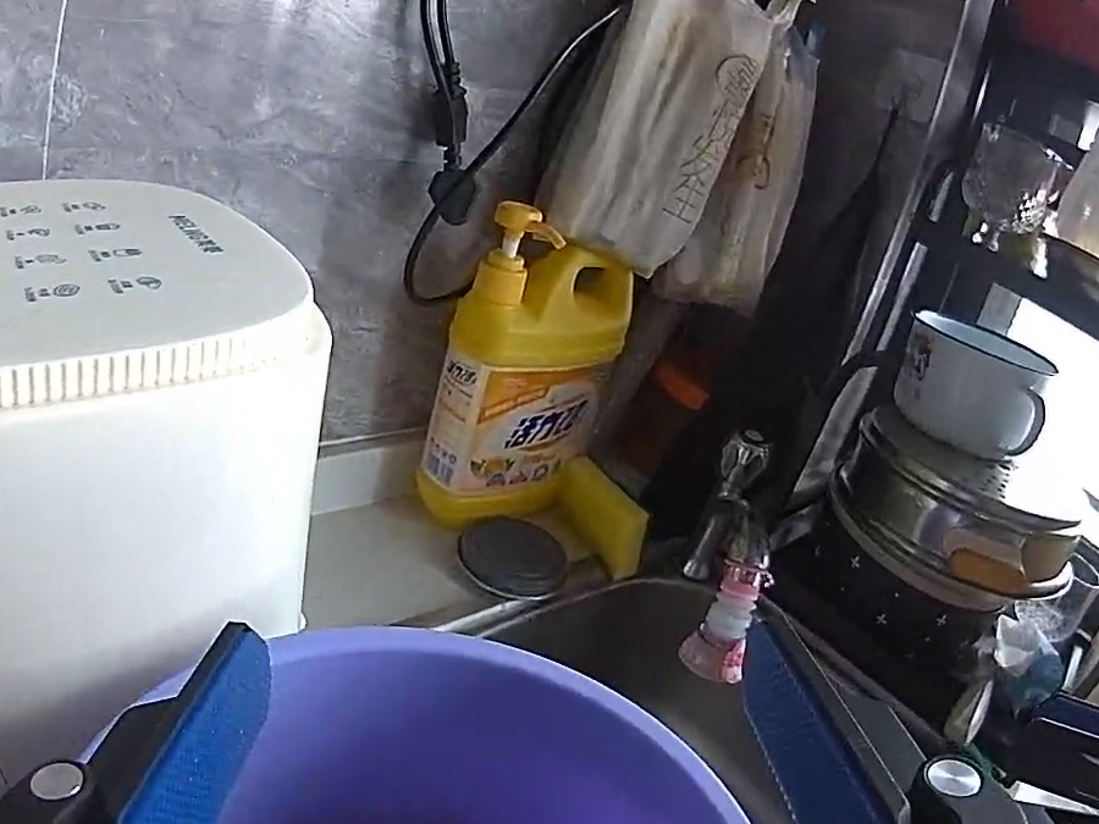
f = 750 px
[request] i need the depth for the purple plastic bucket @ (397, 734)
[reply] 24.1 centimeters
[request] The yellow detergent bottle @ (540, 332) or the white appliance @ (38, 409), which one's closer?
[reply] The white appliance
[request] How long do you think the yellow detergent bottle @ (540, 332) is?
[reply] 21.5 centimeters
